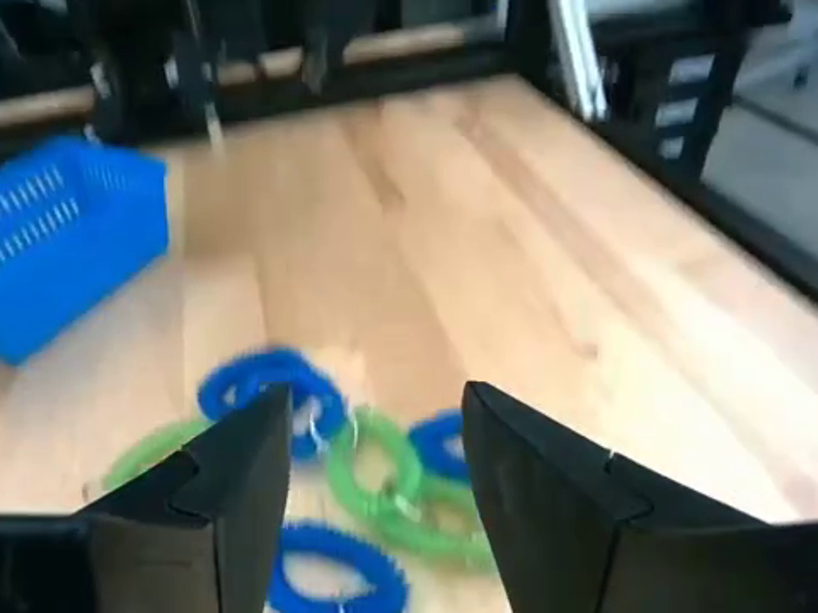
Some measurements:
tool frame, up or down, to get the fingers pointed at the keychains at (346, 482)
Shift down.

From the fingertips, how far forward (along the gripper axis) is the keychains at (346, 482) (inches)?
Looks like 3.7 in.

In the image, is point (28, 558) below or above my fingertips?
Point (28, 558) appears below the fingertips in the image.

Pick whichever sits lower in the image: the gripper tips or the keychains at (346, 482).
In the image, the keychains at (346, 482) appears lower than the gripper tips.

